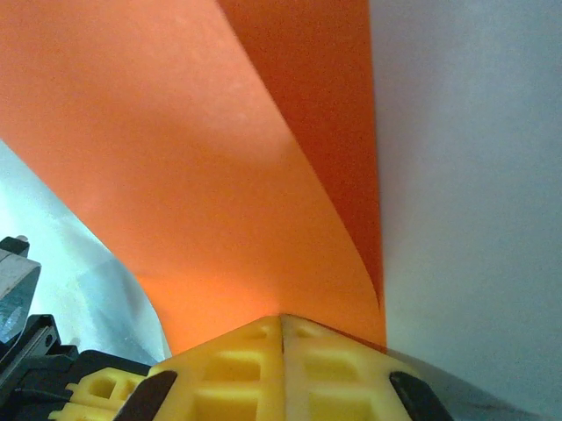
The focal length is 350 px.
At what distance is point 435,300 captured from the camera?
0.206 feet

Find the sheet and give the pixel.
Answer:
(176, 175)

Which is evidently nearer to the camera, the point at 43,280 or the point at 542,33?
the point at 542,33

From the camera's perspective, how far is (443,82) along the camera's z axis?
49 millimetres

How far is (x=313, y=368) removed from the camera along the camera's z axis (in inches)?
2.81

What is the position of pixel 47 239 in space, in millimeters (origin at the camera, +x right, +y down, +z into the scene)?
(-149, 18, 219)

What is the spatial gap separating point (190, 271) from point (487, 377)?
8.1cm

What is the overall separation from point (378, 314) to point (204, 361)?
3.7 centimetres

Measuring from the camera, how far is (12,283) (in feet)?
0.392

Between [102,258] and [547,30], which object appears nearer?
[547,30]

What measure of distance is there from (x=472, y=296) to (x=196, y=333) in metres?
0.098

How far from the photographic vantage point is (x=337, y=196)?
67mm

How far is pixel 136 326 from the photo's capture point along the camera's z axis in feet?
0.565

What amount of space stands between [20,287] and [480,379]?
147 mm

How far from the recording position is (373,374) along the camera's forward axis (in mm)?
63

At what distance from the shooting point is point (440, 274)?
2.37 inches

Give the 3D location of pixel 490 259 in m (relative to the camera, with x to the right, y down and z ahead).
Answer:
(0.033, 0.008, 0.054)

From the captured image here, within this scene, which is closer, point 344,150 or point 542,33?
point 542,33
